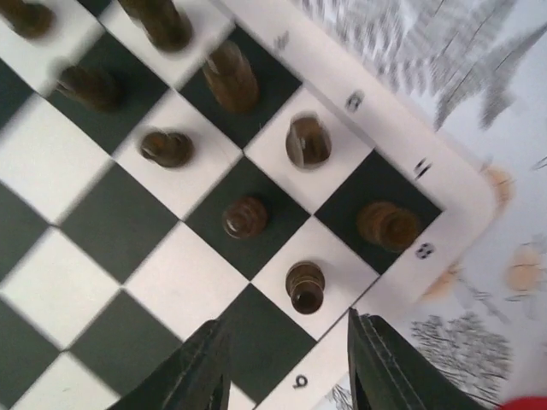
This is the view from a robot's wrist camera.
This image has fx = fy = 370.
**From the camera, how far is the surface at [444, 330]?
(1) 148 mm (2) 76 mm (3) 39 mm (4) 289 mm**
1

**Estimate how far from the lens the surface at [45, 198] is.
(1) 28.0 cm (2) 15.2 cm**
2

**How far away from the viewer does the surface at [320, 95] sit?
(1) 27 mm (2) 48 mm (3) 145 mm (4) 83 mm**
3

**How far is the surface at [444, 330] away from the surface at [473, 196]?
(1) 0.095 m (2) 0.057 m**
2

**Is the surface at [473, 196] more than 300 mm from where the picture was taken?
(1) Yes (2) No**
2

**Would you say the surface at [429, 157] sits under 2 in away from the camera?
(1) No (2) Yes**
1

